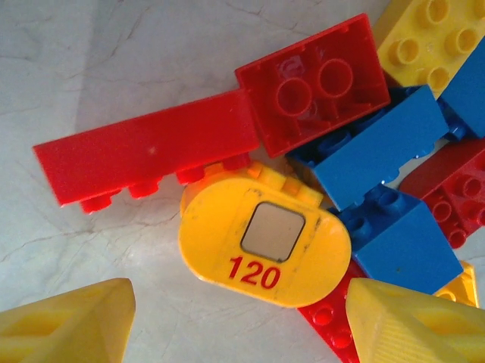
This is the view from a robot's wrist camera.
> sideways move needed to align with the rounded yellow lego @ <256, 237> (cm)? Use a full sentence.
The off-center distance of the rounded yellow lego @ <256, 237> from the gripper centerline is 0.5 centimetres to the right.
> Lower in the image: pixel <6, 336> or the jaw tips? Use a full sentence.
In the image, pixel <6, 336> appears lower than the jaw tips.
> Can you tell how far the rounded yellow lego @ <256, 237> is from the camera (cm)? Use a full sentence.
From where the picture was taken, the rounded yellow lego @ <256, 237> is about 10.0 centimetres away.
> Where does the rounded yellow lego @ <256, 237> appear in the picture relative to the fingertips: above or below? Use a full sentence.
The rounded yellow lego @ <256, 237> appears above the fingertips in the picture.
